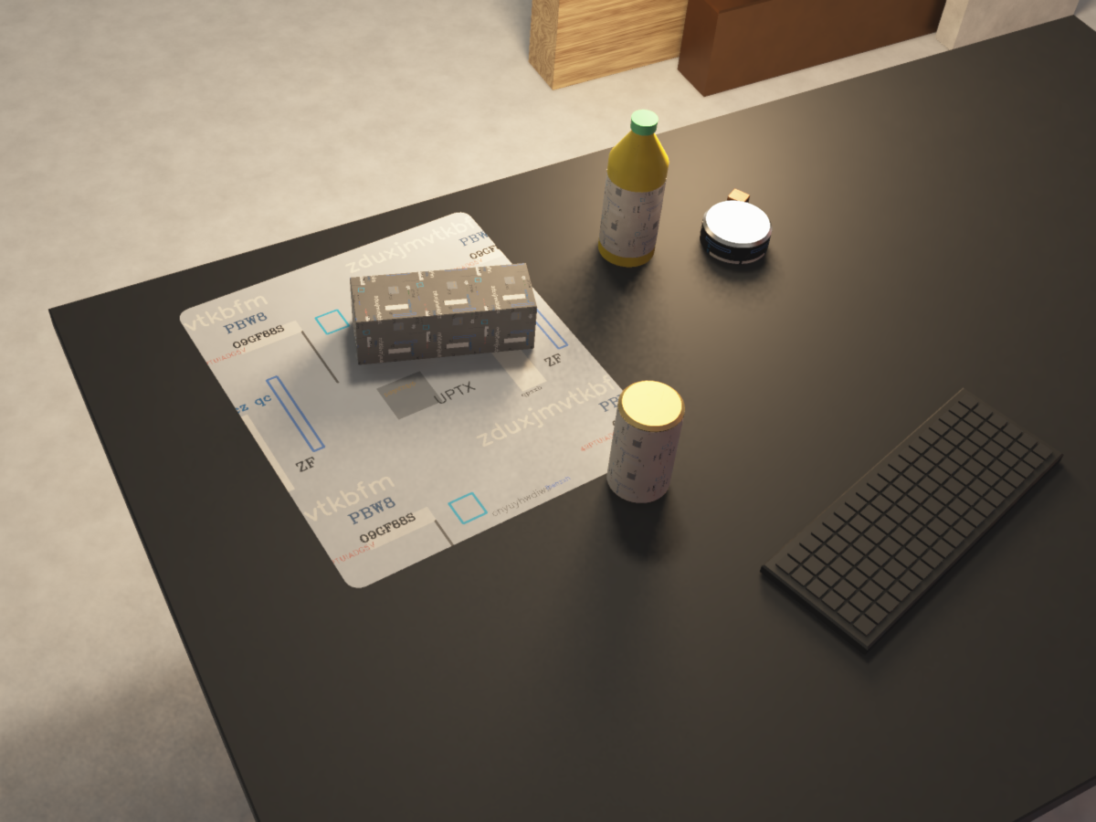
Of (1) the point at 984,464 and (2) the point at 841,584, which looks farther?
(1) the point at 984,464

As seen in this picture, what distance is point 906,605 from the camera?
1.32 metres

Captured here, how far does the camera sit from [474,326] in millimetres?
1485

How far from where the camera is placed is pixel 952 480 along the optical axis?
1420 mm

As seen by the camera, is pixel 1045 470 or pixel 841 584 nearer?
pixel 841 584

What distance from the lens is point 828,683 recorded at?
49.98 inches

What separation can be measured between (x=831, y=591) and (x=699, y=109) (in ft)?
5.71

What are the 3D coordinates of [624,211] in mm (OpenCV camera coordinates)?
(88, -231, 1569)

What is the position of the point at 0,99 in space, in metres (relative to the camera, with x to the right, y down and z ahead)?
(-1.103, -0.628, 2.731)

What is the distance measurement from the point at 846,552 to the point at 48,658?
116.3 centimetres

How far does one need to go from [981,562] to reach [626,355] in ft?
1.45

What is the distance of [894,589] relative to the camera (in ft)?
4.34

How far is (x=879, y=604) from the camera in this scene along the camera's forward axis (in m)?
1.31

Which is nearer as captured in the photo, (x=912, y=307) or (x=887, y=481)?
(x=887, y=481)

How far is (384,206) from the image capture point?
2588mm

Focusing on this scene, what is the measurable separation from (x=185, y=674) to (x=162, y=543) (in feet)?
2.10

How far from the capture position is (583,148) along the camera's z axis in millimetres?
2745
